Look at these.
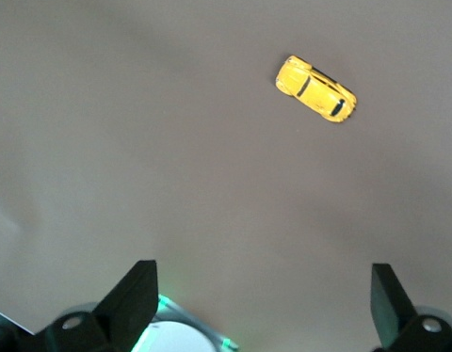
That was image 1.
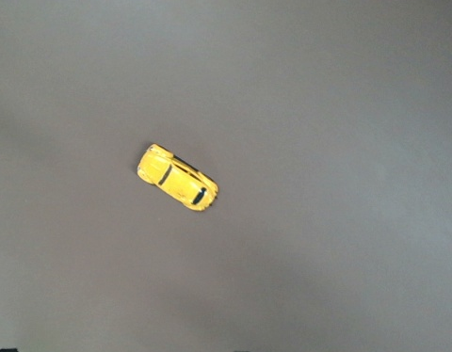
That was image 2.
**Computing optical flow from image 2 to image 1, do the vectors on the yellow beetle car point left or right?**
right

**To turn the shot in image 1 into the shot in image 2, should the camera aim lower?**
no

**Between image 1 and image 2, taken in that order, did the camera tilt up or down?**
up

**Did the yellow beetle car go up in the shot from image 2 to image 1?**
yes

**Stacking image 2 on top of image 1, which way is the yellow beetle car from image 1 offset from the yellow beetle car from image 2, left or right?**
right

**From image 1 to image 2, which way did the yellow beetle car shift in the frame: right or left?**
left

